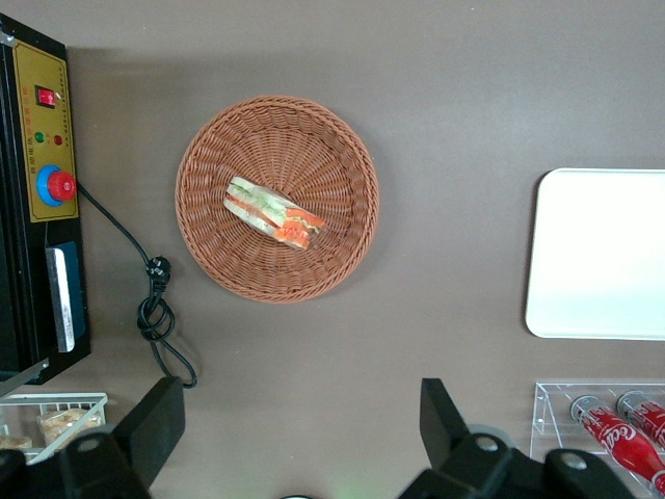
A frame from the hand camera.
Prompt: Need the camera-distance difference: pixel column 453, row 336 minus the sandwich at column 272, row 212.
Response: 13.9 cm

Prompt: In this picture, how far from the camera is pixel column 633, row 272?
Response: 62.5 cm

Prompt: The black control box at column 43, row 186 and the round reddish-brown basket at column 312, row 147: distance?
Response: 37.5 cm

